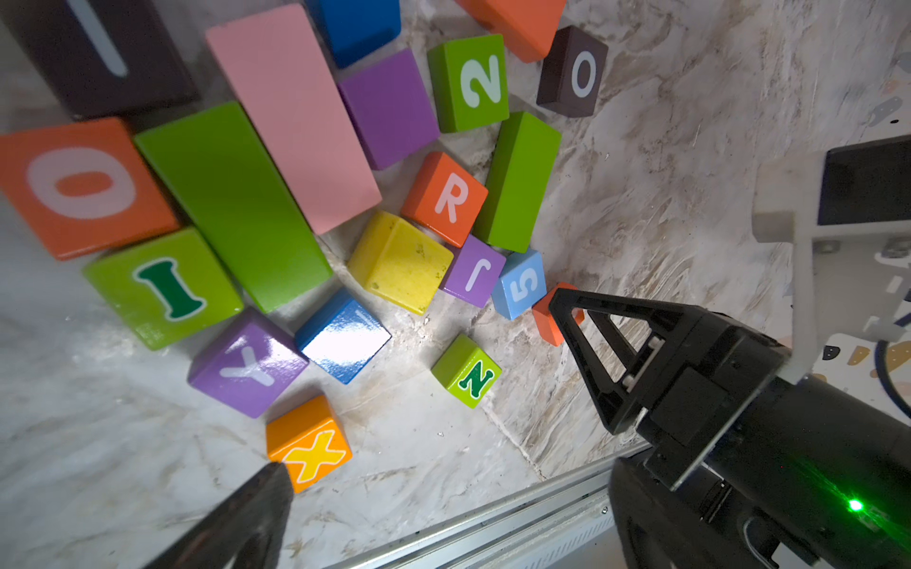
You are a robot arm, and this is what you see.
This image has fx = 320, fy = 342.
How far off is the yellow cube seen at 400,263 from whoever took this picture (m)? around 0.123 m
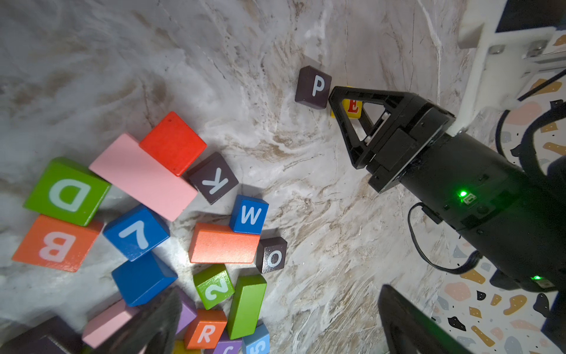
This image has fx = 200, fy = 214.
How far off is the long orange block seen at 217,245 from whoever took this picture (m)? around 0.175 m
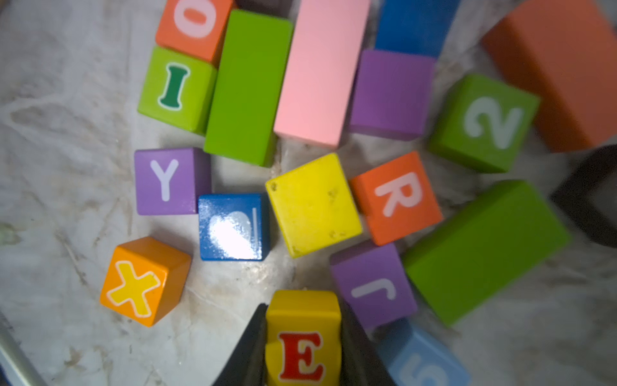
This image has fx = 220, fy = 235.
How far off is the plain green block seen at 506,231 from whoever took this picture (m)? around 0.088 m
